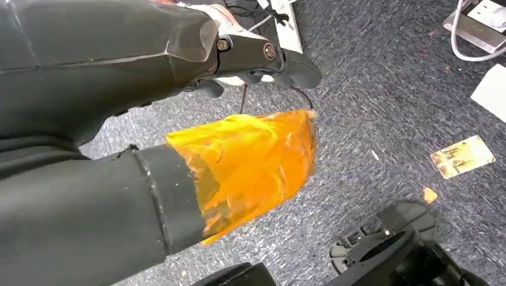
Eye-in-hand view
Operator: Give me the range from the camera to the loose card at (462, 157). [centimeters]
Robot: 45.7 cm.
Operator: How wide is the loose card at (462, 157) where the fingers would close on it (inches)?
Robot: Close to 2.1 in.
